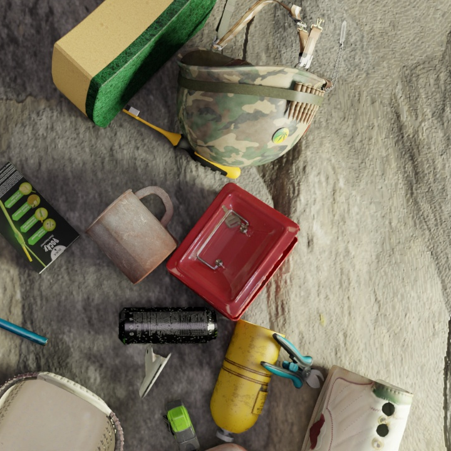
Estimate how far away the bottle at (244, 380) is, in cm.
80.8
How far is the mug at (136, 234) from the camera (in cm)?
80.6
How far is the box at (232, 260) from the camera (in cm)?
81.5
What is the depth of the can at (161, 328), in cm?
81.7
